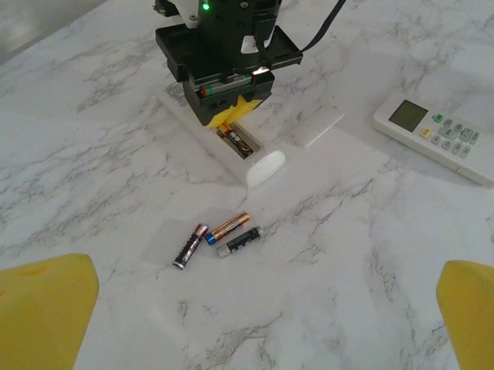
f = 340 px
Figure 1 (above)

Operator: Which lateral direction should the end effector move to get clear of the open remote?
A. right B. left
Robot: A.
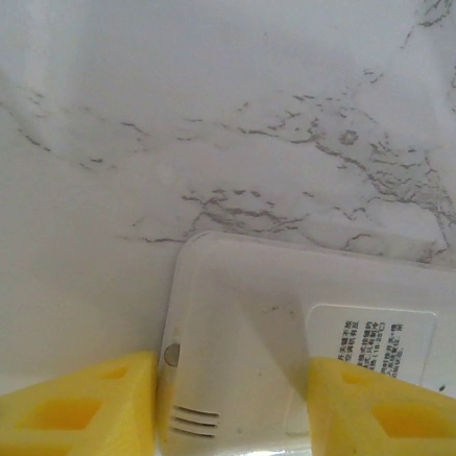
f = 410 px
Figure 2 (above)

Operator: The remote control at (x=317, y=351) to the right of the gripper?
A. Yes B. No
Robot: A.
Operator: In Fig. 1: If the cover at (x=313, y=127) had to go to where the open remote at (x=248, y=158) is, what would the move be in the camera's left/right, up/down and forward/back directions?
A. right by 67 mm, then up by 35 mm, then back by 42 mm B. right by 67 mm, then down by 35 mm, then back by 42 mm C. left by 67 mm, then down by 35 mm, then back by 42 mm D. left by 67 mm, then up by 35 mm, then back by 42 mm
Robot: C.
